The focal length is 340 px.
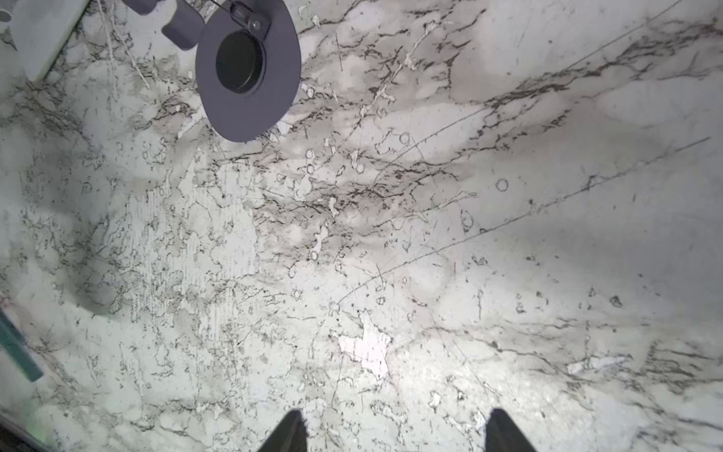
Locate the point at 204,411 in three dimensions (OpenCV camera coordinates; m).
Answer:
(-0.113, 0.127, 0.259)

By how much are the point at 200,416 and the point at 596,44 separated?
0.320 metres

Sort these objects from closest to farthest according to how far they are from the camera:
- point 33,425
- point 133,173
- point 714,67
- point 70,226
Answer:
1. point 714,67
2. point 133,173
3. point 70,226
4. point 33,425

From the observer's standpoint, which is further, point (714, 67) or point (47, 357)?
point (47, 357)

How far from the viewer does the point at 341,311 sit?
19.8 cm

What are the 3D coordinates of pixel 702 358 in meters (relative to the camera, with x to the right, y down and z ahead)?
(0.133, 0.048, 0.119)

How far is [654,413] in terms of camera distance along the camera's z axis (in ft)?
0.418

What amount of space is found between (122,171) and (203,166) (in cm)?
9.0

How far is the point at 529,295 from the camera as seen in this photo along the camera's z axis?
149 millimetres

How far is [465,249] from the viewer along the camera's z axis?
0.532ft

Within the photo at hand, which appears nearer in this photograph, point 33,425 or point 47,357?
point 47,357

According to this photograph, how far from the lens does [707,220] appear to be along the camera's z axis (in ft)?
0.384

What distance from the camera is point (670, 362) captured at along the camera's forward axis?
124 millimetres

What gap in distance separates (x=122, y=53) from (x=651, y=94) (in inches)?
13.40

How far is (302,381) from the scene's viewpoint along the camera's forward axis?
0.703 ft

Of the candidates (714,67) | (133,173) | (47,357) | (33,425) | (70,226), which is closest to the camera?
(714,67)

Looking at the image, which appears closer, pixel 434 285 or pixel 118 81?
pixel 434 285

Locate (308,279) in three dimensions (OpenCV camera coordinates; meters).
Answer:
(-0.031, 0.030, 0.208)

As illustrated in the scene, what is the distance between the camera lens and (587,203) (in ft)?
0.447

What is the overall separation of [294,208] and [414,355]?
106 millimetres

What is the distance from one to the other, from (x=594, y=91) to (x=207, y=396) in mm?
292

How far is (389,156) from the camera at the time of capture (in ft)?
0.588

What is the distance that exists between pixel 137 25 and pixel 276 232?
0.187 meters
